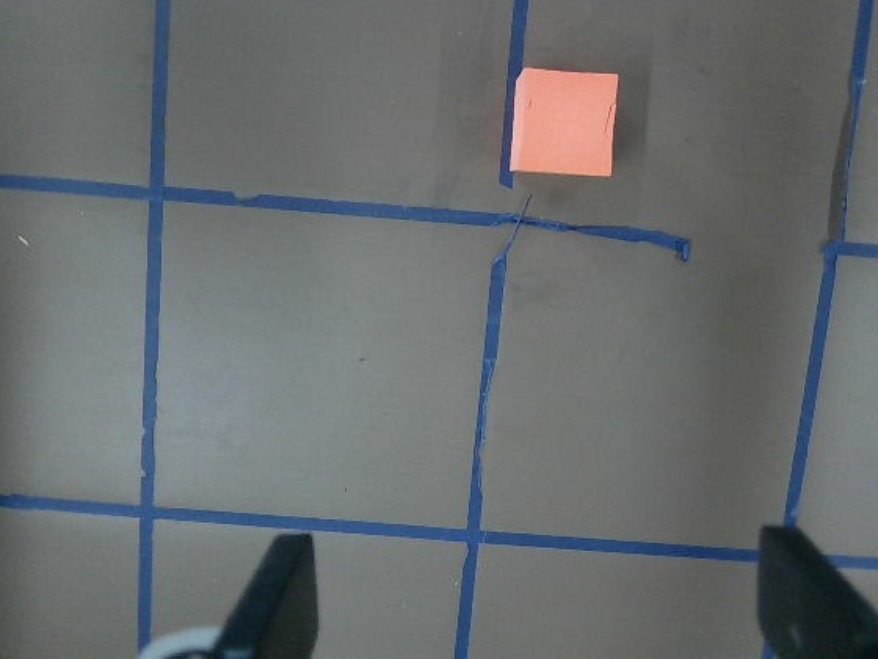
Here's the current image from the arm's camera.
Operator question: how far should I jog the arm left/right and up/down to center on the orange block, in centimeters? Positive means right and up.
(3.7, 13.5)
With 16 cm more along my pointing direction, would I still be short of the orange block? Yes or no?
Yes
